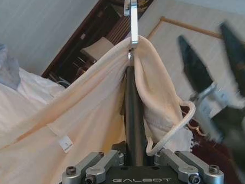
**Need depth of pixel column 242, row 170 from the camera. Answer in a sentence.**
I'd estimate 0.21 m.

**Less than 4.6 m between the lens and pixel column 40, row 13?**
yes

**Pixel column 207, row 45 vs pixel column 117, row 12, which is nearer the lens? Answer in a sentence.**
Pretty sure it's pixel column 207, row 45.

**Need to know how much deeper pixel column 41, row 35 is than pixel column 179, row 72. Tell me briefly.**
Roughly 1.17 m farther from the camera.

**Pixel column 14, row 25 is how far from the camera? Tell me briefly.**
Somewhere near 3.15 m.

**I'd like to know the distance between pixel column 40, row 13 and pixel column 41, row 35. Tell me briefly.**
Best guess: 0.34 m.

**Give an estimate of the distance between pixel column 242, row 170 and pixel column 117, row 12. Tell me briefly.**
Straight line: 3.83 m.

